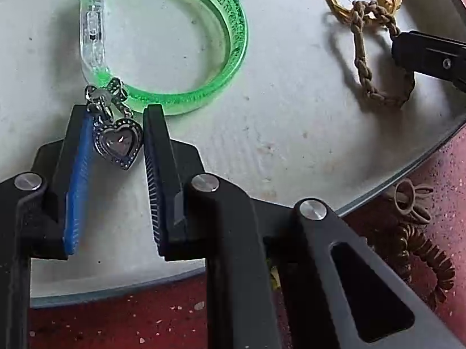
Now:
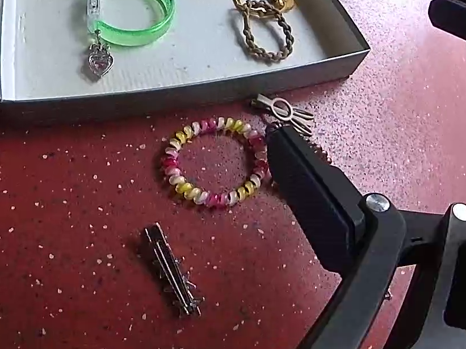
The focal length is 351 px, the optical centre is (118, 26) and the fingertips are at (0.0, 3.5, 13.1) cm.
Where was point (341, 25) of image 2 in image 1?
[457, 25]
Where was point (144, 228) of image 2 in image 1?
out of view
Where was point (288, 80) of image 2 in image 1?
[425, 155]
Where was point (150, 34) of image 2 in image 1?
[208, 89]
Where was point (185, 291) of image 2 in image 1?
out of view
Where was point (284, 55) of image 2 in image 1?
[406, 95]
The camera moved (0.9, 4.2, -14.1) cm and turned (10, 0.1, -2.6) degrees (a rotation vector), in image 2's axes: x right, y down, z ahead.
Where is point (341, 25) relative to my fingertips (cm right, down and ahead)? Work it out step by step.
Same point in image 1: (457, 25)
Lens distortion: too large to triangulate
Depth by eye: about 27.7 cm
Right of the camera: about 20.6 cm
Down from the camera: about -0.1 cm
Offset = (right, down, depth) - fingertips = (20.6, -0.1, 27.7) - (0.0, 3.5, 13.1) = (20.6, -3.6, 14.6) cm
Between the fingers? no
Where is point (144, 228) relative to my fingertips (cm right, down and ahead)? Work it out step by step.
Same point in image 1: out of view, so can't triangulate
Depth by eye: about 18.1 cm
Right of the camera: about 1.5 cm
Down from the camera: about 11.9 cm
Offset = (right, down, depth) - fingertips = (1.5, 11.9, 18.1) - (0.0, 3.5, 13.1) = (1.5, 8.4, 5.0) cm
Between the fingers? no
